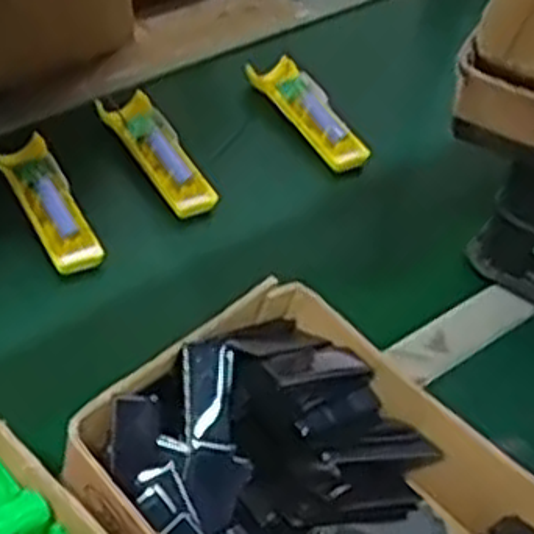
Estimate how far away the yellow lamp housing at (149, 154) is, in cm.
95.5
